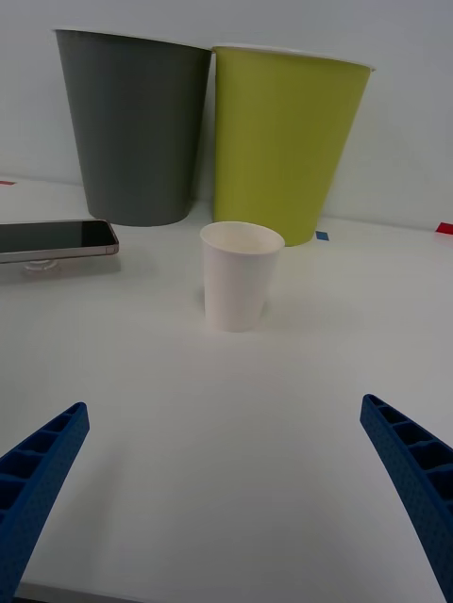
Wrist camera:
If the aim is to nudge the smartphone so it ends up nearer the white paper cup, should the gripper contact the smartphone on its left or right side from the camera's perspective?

left

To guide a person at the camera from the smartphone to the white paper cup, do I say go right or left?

right

